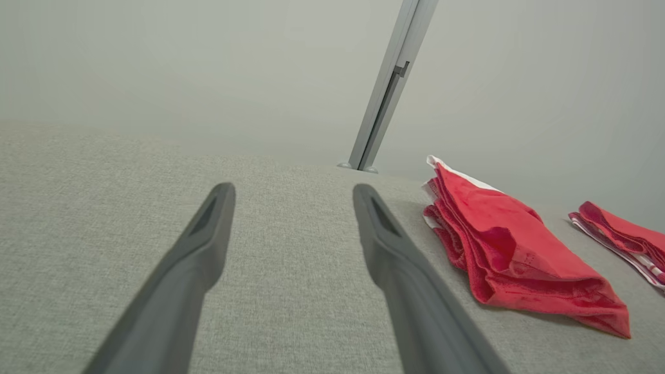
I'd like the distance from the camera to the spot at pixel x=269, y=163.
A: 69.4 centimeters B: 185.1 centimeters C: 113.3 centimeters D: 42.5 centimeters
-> D
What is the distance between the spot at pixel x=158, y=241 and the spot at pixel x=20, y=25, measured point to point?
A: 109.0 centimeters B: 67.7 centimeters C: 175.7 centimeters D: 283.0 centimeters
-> B
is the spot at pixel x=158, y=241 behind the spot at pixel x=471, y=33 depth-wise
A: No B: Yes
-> A
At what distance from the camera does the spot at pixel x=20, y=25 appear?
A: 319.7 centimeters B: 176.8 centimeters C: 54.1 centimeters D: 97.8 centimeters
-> C
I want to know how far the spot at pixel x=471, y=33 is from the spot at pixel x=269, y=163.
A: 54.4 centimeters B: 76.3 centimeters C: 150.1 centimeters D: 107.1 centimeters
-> A
